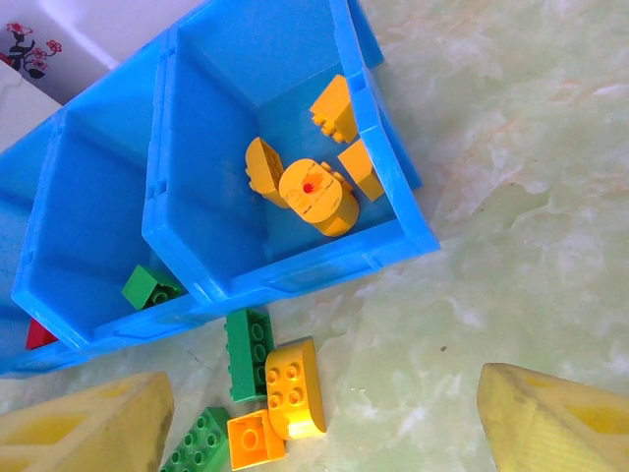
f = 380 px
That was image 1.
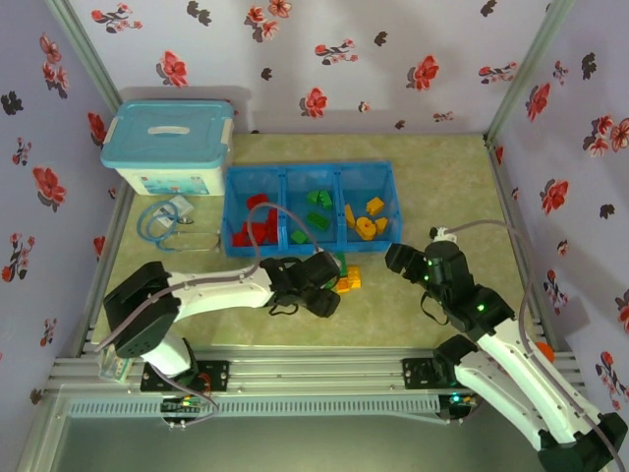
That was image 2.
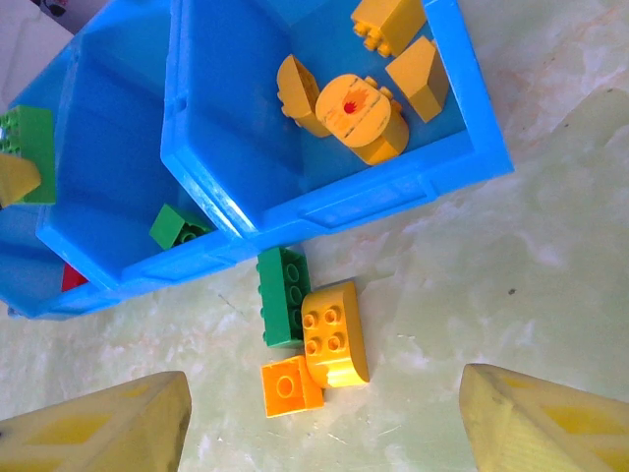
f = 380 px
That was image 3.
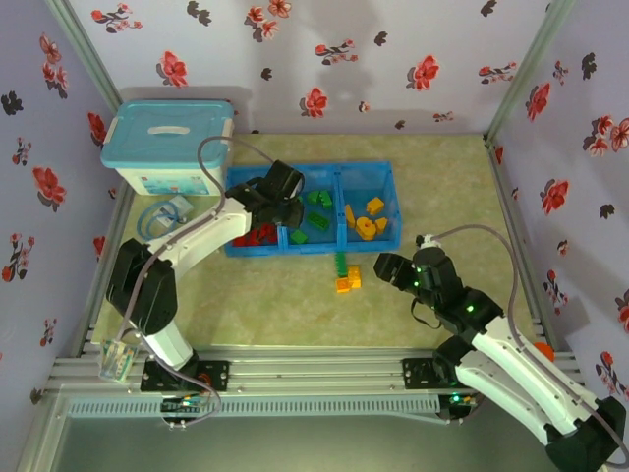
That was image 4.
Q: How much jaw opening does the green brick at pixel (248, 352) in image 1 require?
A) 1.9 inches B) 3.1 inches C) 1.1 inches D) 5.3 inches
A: C)
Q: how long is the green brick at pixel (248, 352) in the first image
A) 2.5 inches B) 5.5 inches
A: A)
